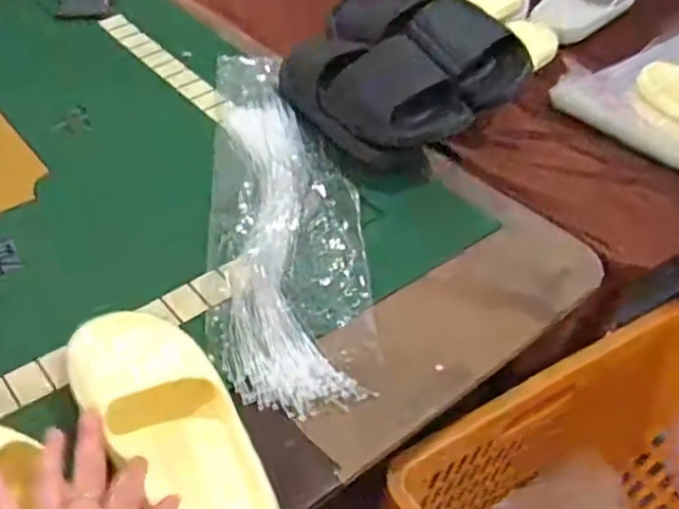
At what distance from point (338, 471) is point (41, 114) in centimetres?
58.1

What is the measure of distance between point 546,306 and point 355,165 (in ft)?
0.829

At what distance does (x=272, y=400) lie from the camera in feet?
1.682

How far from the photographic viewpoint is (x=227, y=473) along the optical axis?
1.465ft

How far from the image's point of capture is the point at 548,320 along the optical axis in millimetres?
615

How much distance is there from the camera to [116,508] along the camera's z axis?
394mm

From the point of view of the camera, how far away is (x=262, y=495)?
444 millimetres

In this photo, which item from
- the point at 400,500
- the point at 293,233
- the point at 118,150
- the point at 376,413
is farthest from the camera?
the point at 118,150

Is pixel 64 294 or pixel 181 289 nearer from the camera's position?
pixel 181 289

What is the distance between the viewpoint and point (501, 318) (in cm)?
63.3

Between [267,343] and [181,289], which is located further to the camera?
[181,289]

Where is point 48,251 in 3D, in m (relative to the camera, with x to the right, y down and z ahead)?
(-0.318, -0.003, 0.687)

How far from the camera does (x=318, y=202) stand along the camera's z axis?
0.684m

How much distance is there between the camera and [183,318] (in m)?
0.578

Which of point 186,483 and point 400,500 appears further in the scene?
point 400,500

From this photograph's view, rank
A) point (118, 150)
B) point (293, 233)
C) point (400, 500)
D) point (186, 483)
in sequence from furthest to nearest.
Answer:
point (118, 150) → point (293, 233) → point (400, 500) → point (186, 483)

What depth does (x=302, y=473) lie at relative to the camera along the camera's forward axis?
484 mm

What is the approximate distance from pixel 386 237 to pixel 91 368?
1.092ft

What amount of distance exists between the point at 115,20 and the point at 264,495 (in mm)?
781

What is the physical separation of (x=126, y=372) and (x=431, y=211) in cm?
34.6

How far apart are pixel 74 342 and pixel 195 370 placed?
0.367 ft

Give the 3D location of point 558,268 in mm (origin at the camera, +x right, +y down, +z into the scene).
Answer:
(197, 17, 648)

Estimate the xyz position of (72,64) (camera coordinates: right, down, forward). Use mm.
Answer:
(-359, -252, 873)
